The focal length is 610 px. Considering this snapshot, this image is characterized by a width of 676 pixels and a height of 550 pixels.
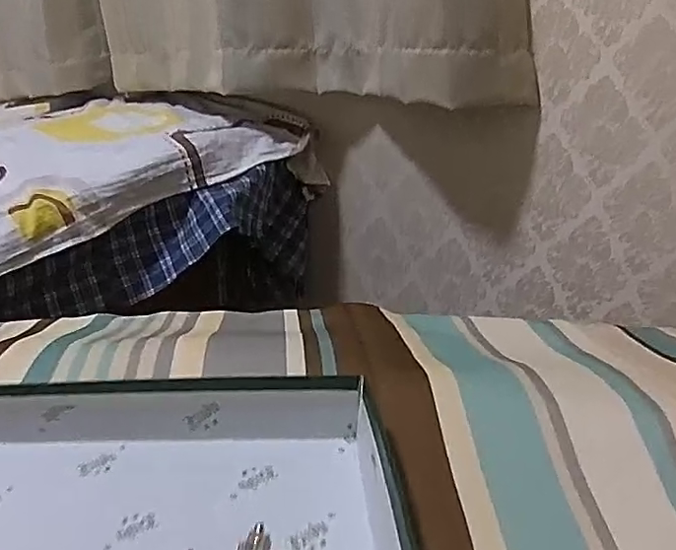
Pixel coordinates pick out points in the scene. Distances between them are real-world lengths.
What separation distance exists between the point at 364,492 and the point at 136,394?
11.5cm

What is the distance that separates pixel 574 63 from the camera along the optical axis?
0.702 m

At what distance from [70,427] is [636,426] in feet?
1.021

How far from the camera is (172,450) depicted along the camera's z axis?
272 millimetres

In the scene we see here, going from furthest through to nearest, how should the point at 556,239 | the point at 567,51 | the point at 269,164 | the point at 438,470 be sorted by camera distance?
1. the point at 269,164
2. the point at 556,239
3. the point at 567,51
4. the point at 438,470

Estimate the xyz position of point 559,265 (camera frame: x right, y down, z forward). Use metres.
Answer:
(0.305, -0.028, 0.799)

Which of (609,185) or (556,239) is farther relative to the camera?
(556,239)

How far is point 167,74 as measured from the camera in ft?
3.438

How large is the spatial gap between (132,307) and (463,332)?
1.691ft

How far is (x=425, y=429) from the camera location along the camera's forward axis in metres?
0.295

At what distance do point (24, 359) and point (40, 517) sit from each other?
134mm

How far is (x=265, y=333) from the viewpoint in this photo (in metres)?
0.389

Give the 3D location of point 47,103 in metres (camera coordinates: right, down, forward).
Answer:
(-0.666, -0.458, 1.330)

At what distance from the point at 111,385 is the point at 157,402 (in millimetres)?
23

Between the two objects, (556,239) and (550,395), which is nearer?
(550,395)

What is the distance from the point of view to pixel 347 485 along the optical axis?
25.9 centimetres

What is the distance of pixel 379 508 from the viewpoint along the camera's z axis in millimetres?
230

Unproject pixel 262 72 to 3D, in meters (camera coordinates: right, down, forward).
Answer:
(-0.097, -0.312, 0.888)

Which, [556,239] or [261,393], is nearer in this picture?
[261,393]

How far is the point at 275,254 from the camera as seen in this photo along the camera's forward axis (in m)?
1.043

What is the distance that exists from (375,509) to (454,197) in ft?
2.279

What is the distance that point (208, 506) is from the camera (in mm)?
241

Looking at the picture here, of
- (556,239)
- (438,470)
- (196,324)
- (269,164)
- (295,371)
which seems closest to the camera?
(438,470)
